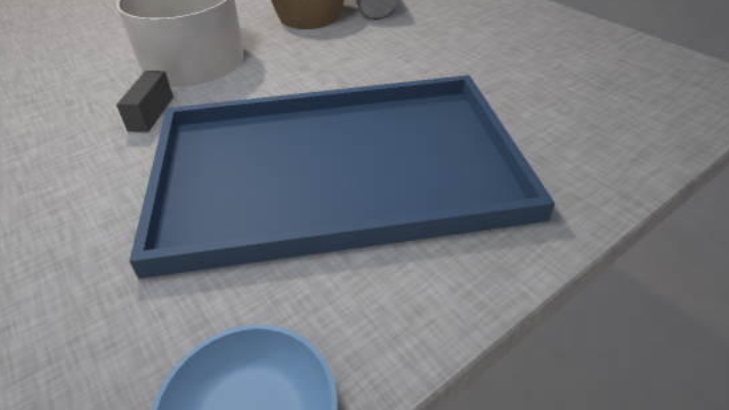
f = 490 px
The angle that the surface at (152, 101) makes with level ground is 89°.
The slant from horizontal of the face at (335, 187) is 0°.
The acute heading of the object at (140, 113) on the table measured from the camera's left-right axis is 85°.
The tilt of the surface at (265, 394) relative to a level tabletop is 0°.
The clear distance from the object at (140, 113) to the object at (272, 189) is 17 mm.
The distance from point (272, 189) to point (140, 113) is 157 mm.
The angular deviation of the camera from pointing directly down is 45°.
